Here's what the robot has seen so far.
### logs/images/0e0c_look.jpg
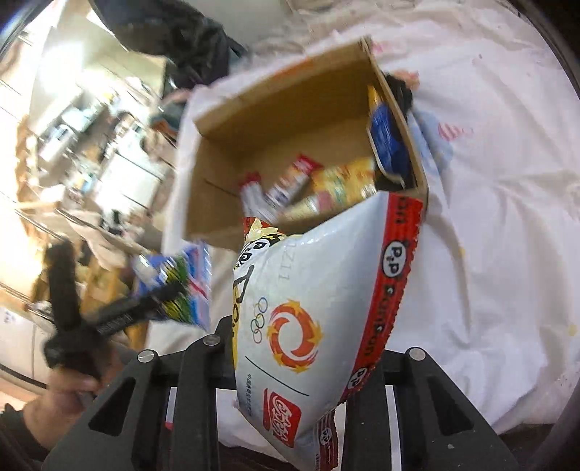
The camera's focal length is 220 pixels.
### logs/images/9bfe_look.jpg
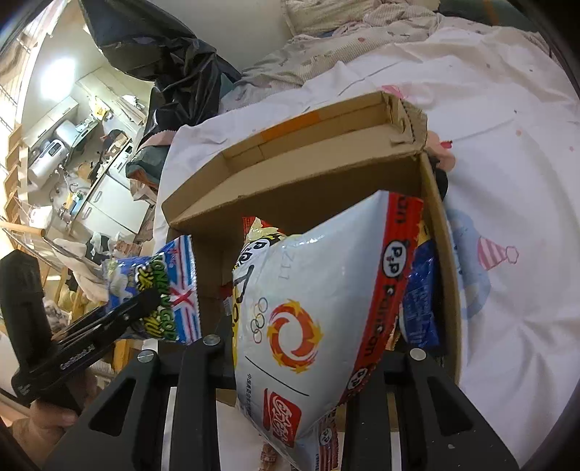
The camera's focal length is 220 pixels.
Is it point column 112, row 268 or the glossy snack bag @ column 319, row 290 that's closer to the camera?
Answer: the glossy snack bag @ column 319, row 290
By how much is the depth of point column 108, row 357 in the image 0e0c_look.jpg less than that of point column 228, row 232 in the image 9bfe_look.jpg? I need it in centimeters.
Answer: 11.6 cm
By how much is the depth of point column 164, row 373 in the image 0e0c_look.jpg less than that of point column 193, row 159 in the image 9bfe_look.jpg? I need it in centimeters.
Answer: 45.3 cm
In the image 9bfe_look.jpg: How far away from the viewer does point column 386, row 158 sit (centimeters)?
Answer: about 13.6 cm
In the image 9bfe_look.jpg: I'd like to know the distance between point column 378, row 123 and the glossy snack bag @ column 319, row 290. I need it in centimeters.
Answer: about 29.9 cm
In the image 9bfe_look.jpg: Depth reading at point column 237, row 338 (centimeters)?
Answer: about 7.0 cm
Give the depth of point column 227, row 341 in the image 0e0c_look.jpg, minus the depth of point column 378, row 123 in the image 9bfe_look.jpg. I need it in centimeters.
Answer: -17.3 cm
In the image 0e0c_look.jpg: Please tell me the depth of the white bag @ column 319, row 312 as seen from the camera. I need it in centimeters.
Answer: about 4.9 cm
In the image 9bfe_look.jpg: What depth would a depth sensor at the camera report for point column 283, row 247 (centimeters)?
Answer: about 6.2 cm
